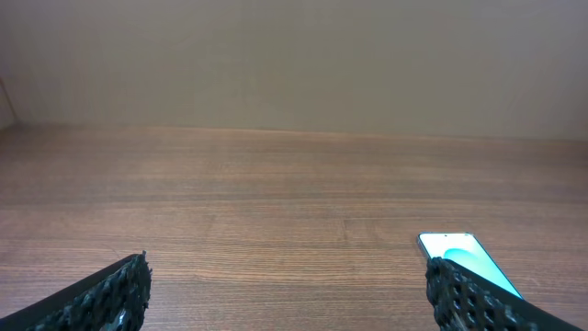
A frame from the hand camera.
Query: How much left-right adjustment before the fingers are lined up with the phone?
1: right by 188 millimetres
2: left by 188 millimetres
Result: 1: right by 188 millimetres
